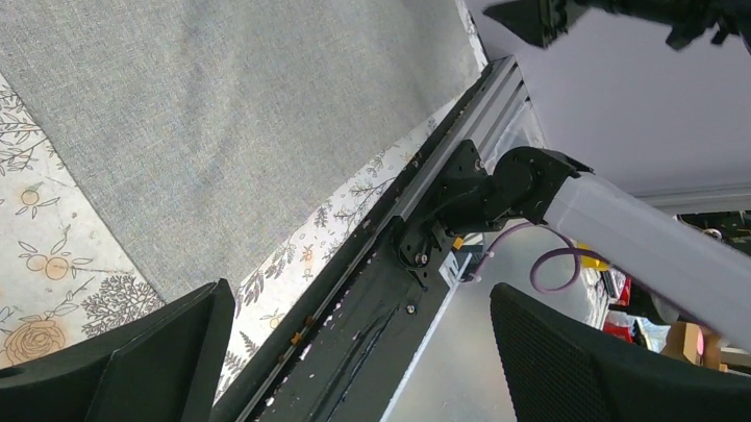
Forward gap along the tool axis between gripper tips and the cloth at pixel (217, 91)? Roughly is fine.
0.21 meters.
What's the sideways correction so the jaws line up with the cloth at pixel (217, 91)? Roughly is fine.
0.11 meters left.
